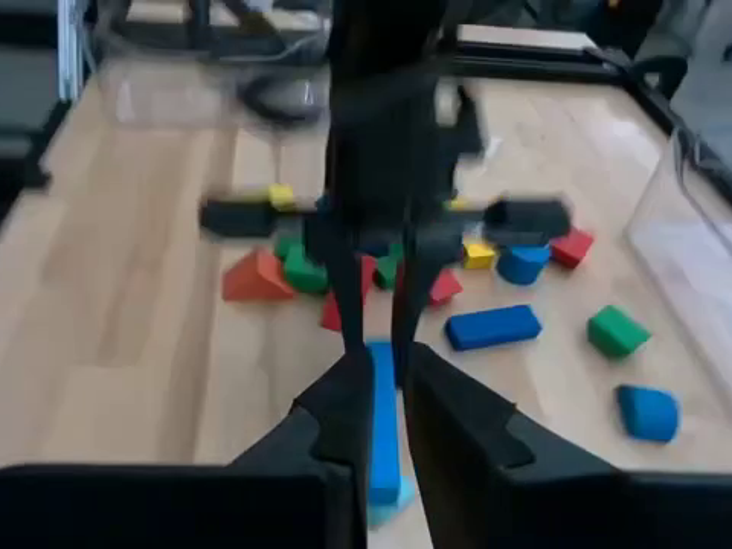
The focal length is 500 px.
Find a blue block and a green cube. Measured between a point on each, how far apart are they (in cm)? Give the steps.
Blue block: pixel (510, 325), depth ≈ 38.0 cm
Green cube: pixel (618, 334), depth ≈ 37.6 cm
Difference across the image ≈ 8.2 cm
Depth difference = 38.0 − 37.6 = 0.4 cm
Distance = √(difference across the image² + depth difference²) = √(8.2² + 0.4²) = 8.2 cm
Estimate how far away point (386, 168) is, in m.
0.209
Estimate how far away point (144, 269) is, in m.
0.403
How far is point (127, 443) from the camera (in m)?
0.307
